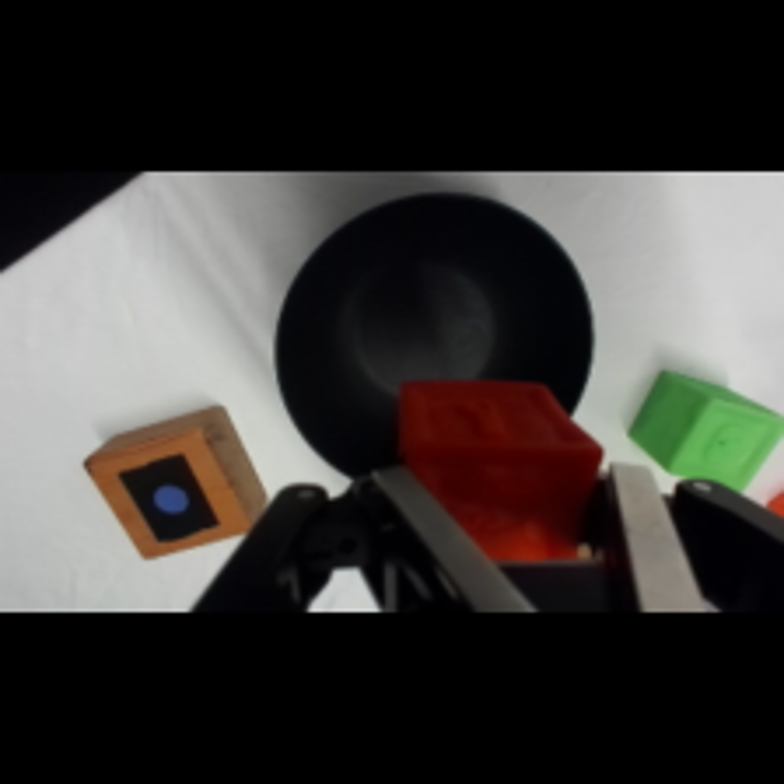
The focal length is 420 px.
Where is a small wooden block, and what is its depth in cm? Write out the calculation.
Position in the image: (187, 484)
Endpoints: (152, 428), (205, 542)
Size in pixels = √((205 - 152)² + (542 - 428)²) = 126 px
Actual size ≈ 8.8 cm
Depth = focal length · actual size / size in pixels = 420 · 8.8 / 126 = 29.3 cm
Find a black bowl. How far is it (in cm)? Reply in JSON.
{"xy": [421, 288], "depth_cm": 27.4}
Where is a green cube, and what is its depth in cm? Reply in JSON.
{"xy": [691, 428], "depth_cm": 26.2}
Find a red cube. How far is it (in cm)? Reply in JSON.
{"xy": [505, 460], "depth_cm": 11.6}
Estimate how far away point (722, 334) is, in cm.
28.7
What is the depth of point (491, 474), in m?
0.12
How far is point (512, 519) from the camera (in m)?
0.12
